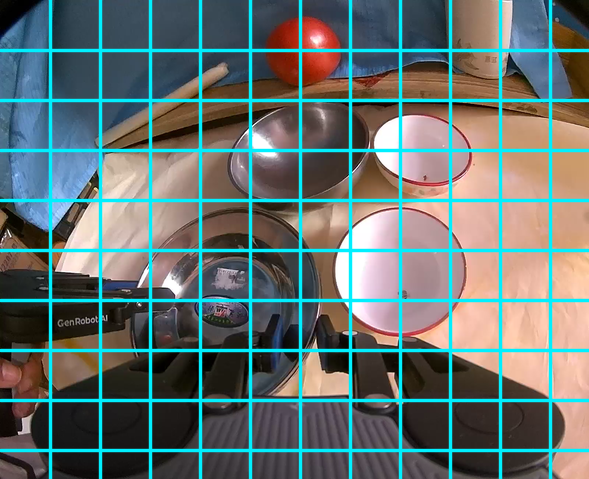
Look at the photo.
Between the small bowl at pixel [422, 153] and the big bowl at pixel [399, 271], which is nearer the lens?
the big bowl
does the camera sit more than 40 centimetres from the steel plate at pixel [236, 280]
no
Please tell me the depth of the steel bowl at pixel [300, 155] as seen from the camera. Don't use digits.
twenty-four centimetres
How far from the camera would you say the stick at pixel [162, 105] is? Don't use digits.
twenty-nine centimetres
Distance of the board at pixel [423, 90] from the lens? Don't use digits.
nineteen centimetres
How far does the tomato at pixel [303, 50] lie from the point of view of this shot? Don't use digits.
nineteen centimetres
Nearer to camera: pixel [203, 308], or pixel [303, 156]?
pixel [203, 308]
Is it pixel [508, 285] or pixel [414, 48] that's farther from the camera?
pixel [414, 48]
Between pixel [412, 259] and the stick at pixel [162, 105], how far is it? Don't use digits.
thirty-five centimetres
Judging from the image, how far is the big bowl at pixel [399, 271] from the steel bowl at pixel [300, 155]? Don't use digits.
thirteen centimetres
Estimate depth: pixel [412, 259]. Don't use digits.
nineteen centimetres
